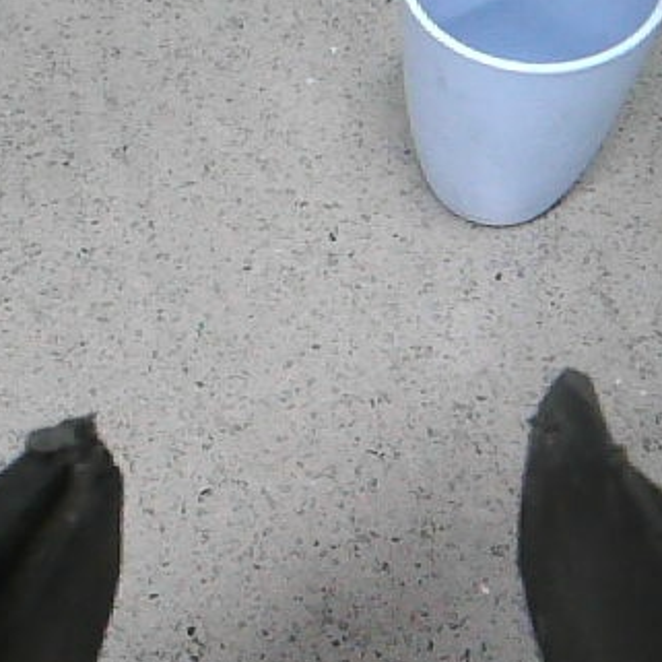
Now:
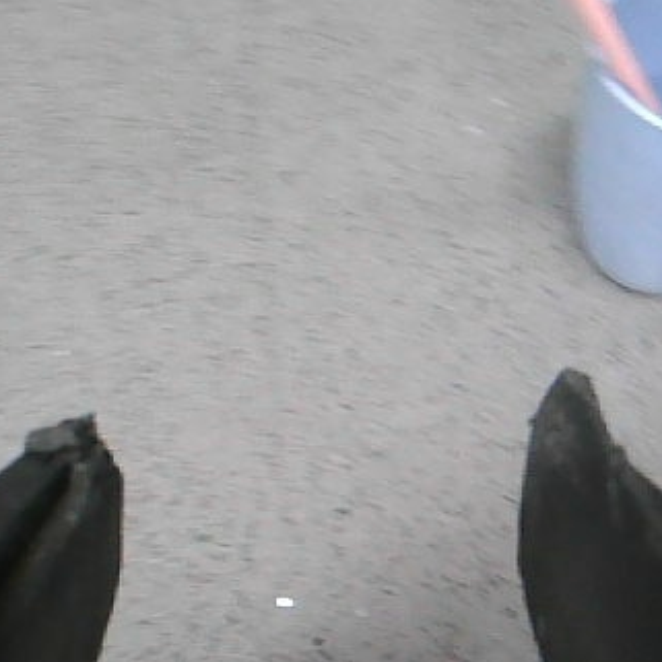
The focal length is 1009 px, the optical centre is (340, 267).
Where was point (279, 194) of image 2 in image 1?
[113, 172]
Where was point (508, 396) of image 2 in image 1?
[366, 349]
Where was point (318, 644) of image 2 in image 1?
[193, 630]
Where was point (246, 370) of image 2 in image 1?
[94, 359]
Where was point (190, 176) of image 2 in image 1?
[17, 163]
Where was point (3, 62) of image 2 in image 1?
out of view
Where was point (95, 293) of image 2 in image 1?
out of view
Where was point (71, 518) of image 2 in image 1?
on the gripper
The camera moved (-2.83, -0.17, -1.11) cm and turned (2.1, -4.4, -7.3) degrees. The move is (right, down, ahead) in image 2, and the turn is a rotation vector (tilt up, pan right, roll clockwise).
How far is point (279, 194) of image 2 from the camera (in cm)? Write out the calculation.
In image 1: (113, 172)
Lens distortion: small
Without the rotation = (113, 172) rotated by (-2.1, 4.4, 7.3) degrees = (205, 187)
Shift in x = 205 - 279 = -74 px
Pixels from centre = 205 - 340 = -135 px
Depth = (focal length * move right - pixels from centre * move ahead) / shift = (1009 * (-2.83) - (-135) * (-1.11)) / (-74) = (-2855.47 - 149.85) / (-74) = -3005.32 / (-74) = 40.6 cm
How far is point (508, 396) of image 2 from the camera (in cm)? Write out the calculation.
In image 1: (366, 349)
Lens distortion: small
Without the rotation = (366, 349) rotated by (-2.1, 4.4, 7.3) degrees = (431, 394)
Shift in x = 431 - 508 = -77 px
Pixels from centre = 431 - 340 = 91 px
Depth = (focal length * move right - pixels from centre * move ahead) / shift = (1009 * (-2.83) - 91 * (-1.11)) / (-77) = (-2855.47 - (-101.01)) / (-77) = -2754.46 / (-77) = 35.8 cm
